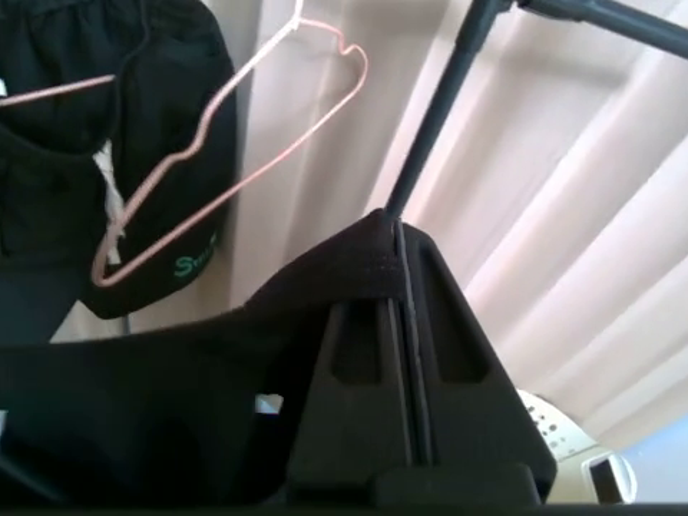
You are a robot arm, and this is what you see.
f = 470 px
Prompt: What's the z-distance of the spot at <480, 174> from the camera? Give it in cm. Round it.
Response: That's 70 cm.

Prompt: closer one? the spot at <270, 198> / the spot at <3, 181>
Response: The spot at <3, 181> is in front.

Prompt: I want to know how far the spot at <652, 343> is from the spot at <270, 198>. Give it in cm. Round it.
Response: Around 86 cm.

Prompt: Can you tell me which is farther away, the spot at <9, 288> or the spot at <675, 252>?
Response: The spot at <675, 252>, by depth.

Prompt: whether the spot at <667, 221> is farther from the viewer than the spot at <652, 343>
True or false?
Response: false

